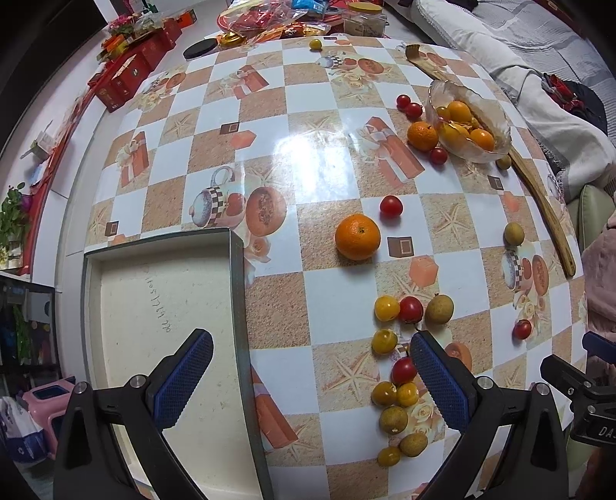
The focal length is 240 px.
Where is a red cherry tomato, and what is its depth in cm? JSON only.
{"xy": [390, 207], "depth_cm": 20.6}
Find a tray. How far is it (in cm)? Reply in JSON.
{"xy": [148, 292], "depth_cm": 20.9}
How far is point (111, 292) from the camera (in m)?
0.212
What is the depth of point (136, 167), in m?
0.251
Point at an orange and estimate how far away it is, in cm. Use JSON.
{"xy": [358, 235], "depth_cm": 18.5}
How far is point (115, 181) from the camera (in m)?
0.246
